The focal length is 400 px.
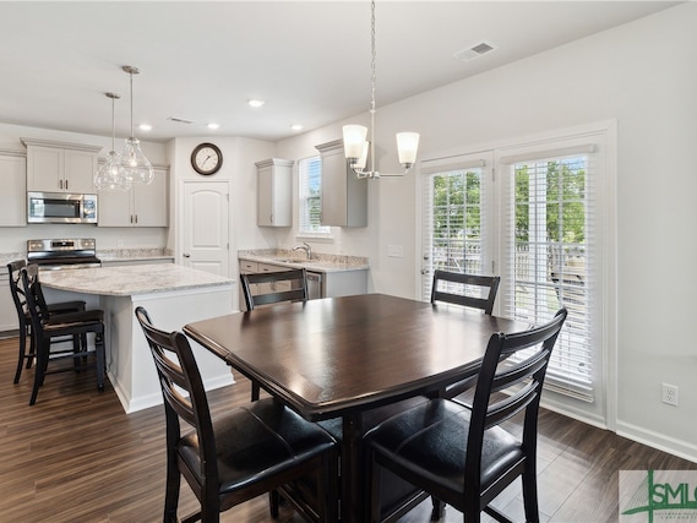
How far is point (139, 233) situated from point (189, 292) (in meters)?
3.78

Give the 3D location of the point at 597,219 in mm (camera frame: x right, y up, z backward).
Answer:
(1695, 284, -2708)

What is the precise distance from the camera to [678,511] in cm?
191

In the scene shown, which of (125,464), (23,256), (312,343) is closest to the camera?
(312,343)

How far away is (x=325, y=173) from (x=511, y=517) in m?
3.84

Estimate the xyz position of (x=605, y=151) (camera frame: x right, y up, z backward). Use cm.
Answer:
(172, 74, -265)

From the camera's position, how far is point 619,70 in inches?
102

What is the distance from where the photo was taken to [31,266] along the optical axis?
323 centimetres

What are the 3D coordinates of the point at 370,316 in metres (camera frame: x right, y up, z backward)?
(0.12, -0.30, -2.14)

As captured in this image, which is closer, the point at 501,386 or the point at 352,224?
the point at 501,386

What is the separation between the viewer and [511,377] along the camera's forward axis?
124cm

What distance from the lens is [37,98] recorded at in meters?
4.20

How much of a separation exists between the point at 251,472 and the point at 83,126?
18.7 ft

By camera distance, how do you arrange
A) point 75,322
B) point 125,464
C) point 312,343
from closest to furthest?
point 312,343
point 125,464
point 75,322

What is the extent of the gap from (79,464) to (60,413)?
33.1 inches

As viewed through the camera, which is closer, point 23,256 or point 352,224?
point 352,224

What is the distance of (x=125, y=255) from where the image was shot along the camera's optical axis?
6116 millimetres

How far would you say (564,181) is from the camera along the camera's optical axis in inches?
113

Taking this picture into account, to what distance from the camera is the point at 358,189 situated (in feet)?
14.9

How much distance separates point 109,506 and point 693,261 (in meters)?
3.41

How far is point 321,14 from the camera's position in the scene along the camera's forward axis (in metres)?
2.52

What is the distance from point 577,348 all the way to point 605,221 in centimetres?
91
